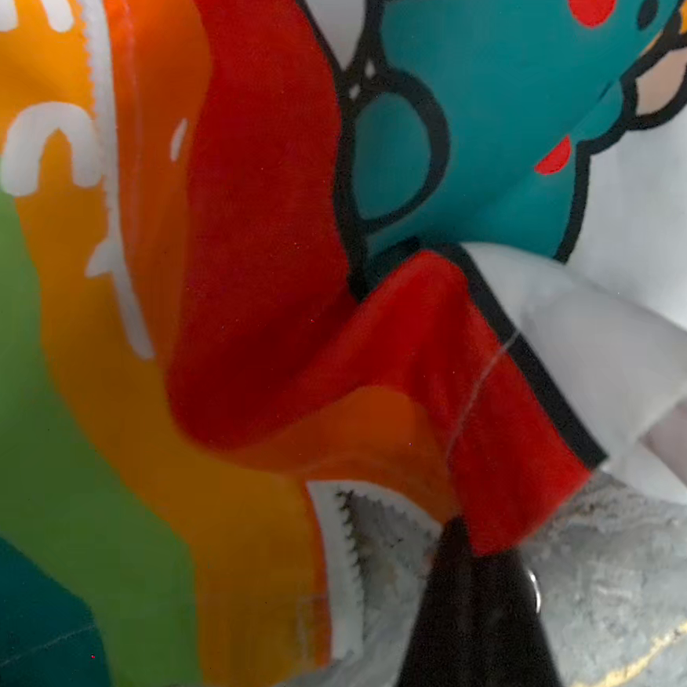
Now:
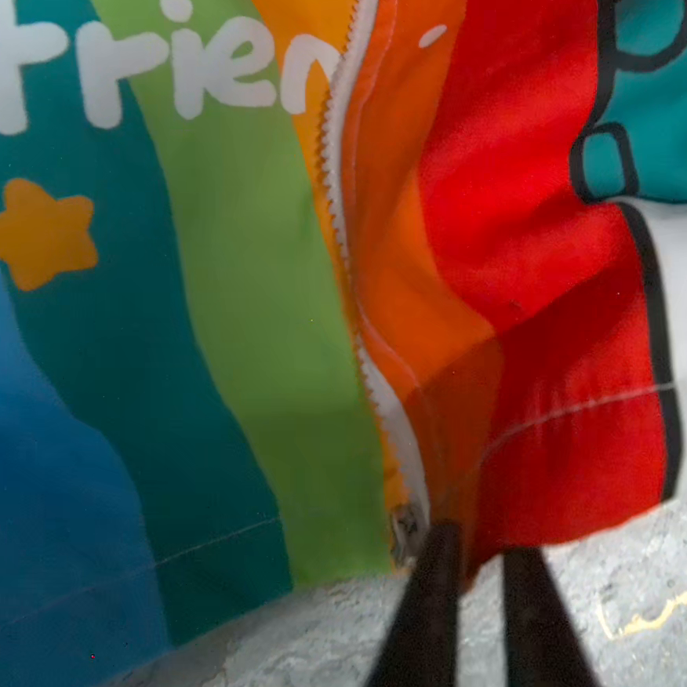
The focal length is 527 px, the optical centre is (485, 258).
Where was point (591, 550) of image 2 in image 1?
hidden
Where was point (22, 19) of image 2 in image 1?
out of view
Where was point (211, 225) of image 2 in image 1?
out of view
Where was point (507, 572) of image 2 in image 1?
on the gripper
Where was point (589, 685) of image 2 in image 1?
on the gripper
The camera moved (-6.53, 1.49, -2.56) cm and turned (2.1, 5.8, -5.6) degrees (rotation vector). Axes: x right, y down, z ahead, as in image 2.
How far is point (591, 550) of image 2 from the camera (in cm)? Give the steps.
Same point in image 1: hidden, so can't triangulate
Estimated depth ≈ 15.3 cm
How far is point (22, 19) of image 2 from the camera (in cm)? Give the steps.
Same point in image 1: out of view, so can't triangulate
Estimated depth ≈ 12.1 cm
